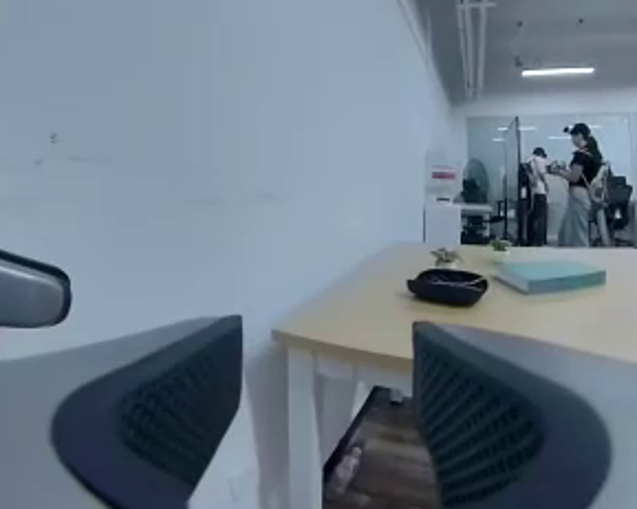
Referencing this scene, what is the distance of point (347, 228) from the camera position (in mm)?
1106

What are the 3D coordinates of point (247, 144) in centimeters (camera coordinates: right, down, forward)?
(-13.4, -20.0, 58.5)

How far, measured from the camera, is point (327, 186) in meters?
0.93

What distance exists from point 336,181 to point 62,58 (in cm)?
80.0

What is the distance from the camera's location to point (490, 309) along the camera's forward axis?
2.188 feet

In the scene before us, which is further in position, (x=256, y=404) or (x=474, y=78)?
(x=474, y=78)

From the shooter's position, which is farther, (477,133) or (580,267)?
(477,133)

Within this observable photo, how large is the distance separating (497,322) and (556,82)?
5.30m

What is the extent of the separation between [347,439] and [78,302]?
125.5 centimetres

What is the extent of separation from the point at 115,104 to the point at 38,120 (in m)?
0.10

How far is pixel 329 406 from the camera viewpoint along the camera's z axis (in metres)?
1.10

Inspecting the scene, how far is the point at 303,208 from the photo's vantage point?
81.1 cm

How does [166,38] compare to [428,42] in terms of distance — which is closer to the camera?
[166,38]

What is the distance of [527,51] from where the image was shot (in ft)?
12.95

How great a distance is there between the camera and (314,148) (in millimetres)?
833

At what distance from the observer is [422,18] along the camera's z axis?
2.47 meters

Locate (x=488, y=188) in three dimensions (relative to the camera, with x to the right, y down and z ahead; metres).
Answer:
(2.545, -0.886, 4.575)

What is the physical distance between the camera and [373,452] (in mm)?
1309

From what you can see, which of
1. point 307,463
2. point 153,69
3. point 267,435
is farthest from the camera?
point 267,435

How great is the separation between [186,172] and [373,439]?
53.28 inches

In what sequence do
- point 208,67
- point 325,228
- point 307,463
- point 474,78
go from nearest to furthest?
point 208,67 → point 307,463 → point 325,228 → point 474,78

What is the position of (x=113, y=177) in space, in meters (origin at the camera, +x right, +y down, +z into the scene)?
(-0.250, -0.081, 0.360)

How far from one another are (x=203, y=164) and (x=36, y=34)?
0.974 ft
